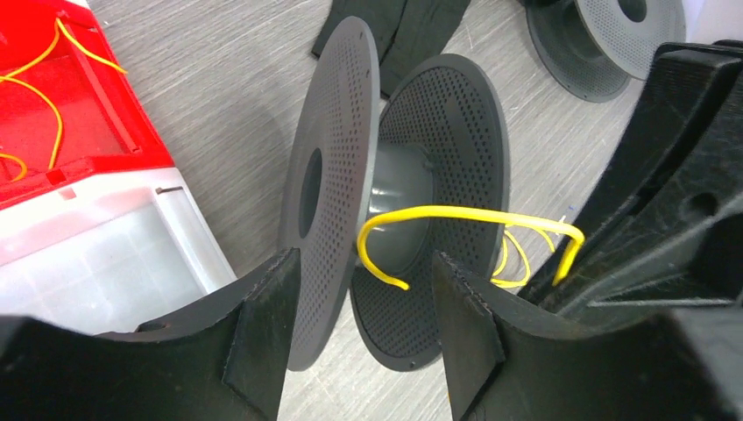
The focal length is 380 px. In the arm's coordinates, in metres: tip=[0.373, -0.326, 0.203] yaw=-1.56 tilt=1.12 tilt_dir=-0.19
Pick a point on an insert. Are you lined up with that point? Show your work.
Insert: pixel (79, 115)
Spot straight below the gripper: (365, 258)
Offset right in the picture ≈ -0.156 m
Offset up in the picture ≈ 0.112 m
Picture right, in the arm's axes = (cos(yaw), sin(yaw)) = (cos(-1.56), sin(-1.56)) = (0.011, -1.000)
Picture up, in the arm's axes = (-sin(yaw), cos(yaw)) = (1.000, 0.011)
Move = offset right × picture right + offset up × picture up = -0.156 × (0.011, -1.000) + 0.112 × (1.000, 0.011) = (0.110, 0.157) m
New position = tip + move = (0.373, -0.326) + (0.110, 0.157) = (0.483, -0.169) m
Distance to move = √(0.110² + 0.157²) = 0.192 m
Lined up (within 0.02 m)? 0.192 ≥ 0.02, so no
